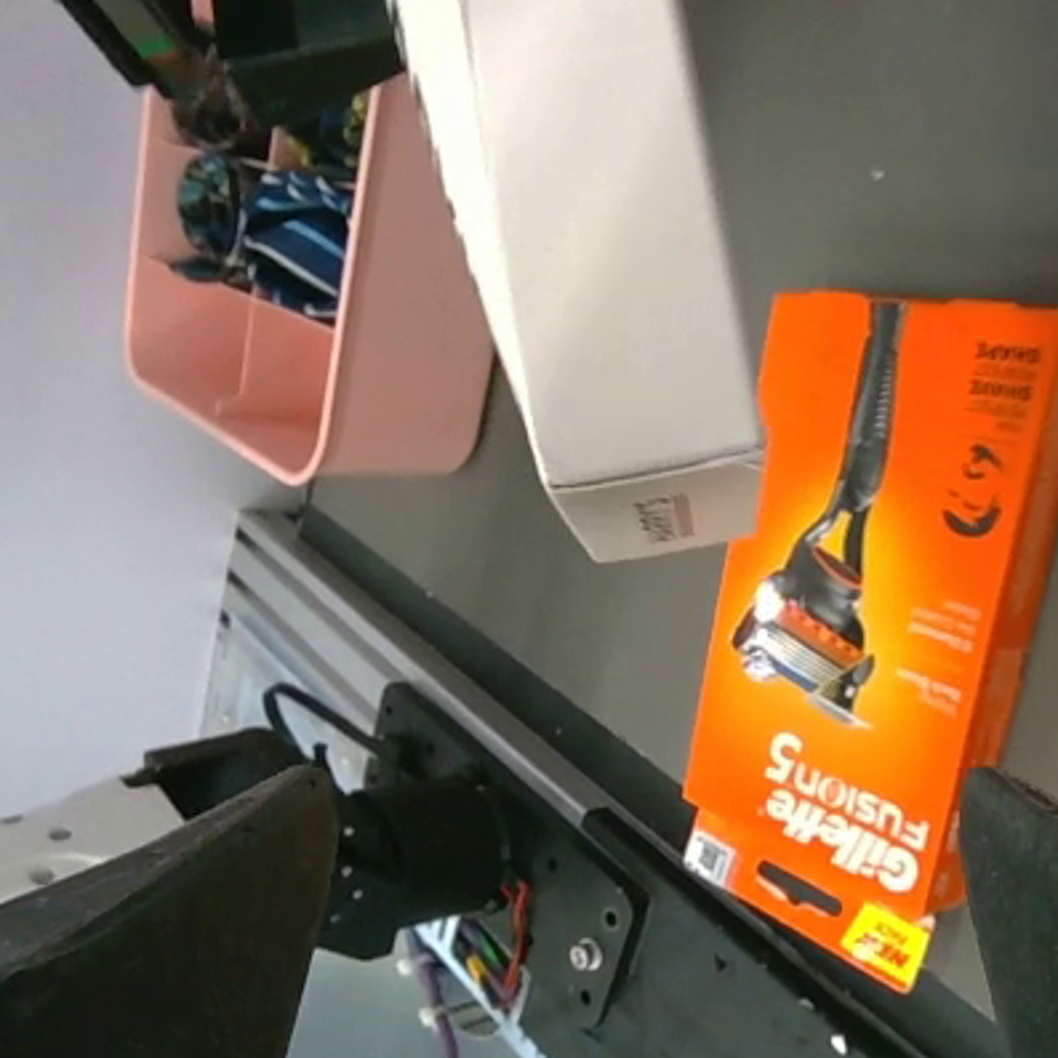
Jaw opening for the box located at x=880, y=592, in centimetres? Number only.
10.2
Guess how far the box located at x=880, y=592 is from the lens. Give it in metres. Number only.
0.314
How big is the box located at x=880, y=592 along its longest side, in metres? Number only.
0.198
